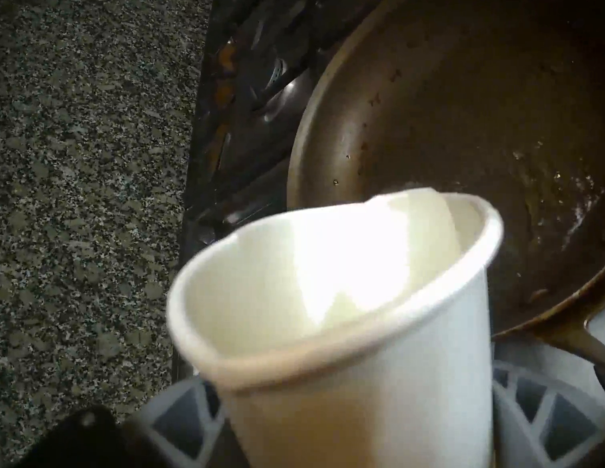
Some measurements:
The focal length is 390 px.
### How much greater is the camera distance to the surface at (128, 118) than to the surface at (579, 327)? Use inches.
17.8 inches behind.

